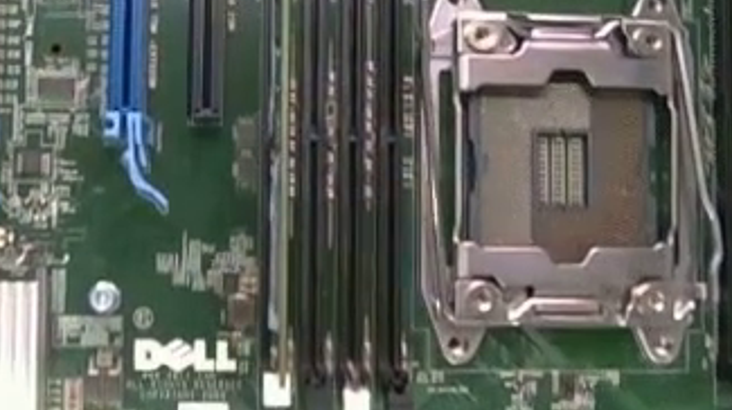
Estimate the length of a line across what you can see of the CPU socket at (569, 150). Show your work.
Actual span: about 8.2 cm
Opposite edges: (568, 324), (571, 15)
Span in the image = sqrt((571 - 568)^2 + (324 - 15)^2) = 309 px
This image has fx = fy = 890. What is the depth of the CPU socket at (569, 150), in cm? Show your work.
Distance = focal length * actual span / span in the image = 890 * 8.2 / 309 = 23.6 cm
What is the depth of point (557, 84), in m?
0.238
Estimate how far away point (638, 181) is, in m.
0.238
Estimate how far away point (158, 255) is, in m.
0.233
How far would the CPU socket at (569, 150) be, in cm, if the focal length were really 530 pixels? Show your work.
Distance = focal length * actual span / span in the image = 530 * 8.2 / 309 = 14.1 cm
